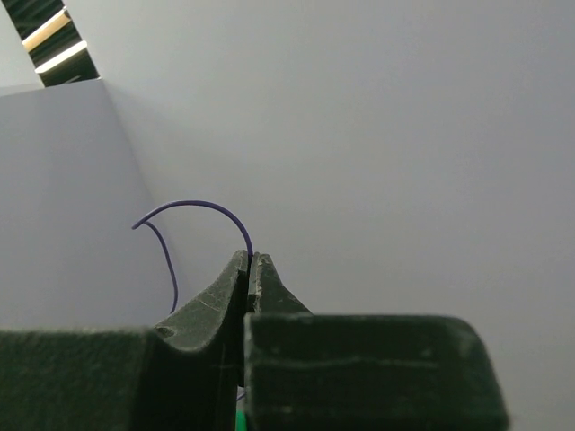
Q: Could you tell me how far apart pixel <325, 113> and pixel <105, 44> really are? Answer in inches.
A: My estimate is 19.7 inches.
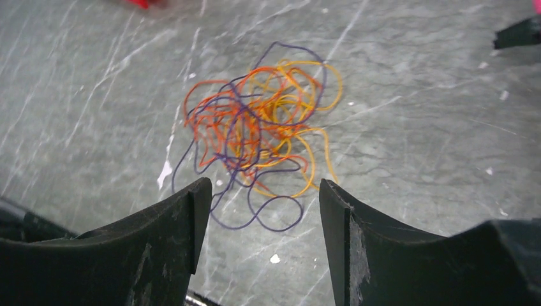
Q: Could you tell me how far apart pixel <32, 179> and pixel <388, 148> really are? Answer in inches.
A: My estimate is 21.2 inches.
